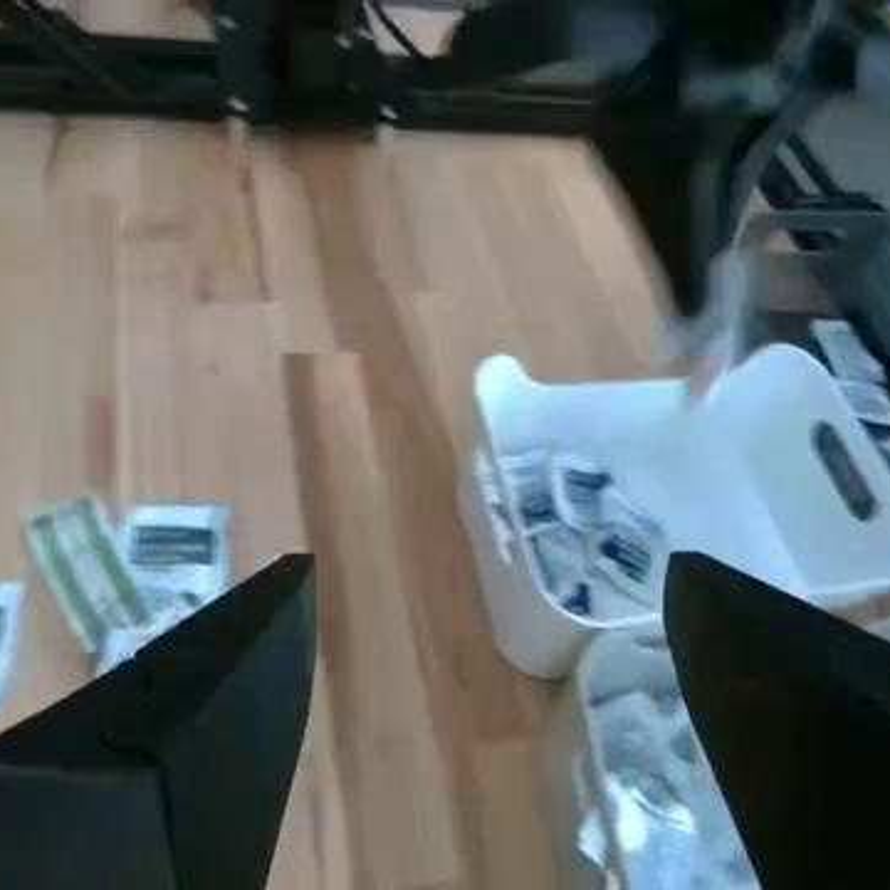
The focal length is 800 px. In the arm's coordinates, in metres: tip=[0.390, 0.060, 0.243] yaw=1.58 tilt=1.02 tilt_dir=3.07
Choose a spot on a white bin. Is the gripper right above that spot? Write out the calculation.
White bin: at (718, 466)
Spot straight below the gripper: (370, 888)
Offset right in the image ~ 0.192 m
Offset up in the image ~ 0.222 m
Image right, in the arm's axes = (cos(yaw), sin(yaw)) = (cos(1.58), sin(1.58)) = (-0.009, 1.000)
Image up, in the arm's axes = (-sin(yaw), cos(yaw)) = (-1.000, -0.009)
Move = offset right * image right + offset up * image up = 0.192 * (-0.009, 1.000) + 0.222 * (-1.000, -0.009) = (-0.224, 0.190) m
New position = tip + move = (0.390, 0.060) + (-0.224, 0.190) = (0.166, 0.250) m
Length of the move = sqrt((-0.224)**2 + 0.190**2) = 0.294 m
Lined up (within 0.02 m)? 0.294 >= 0.02, so no
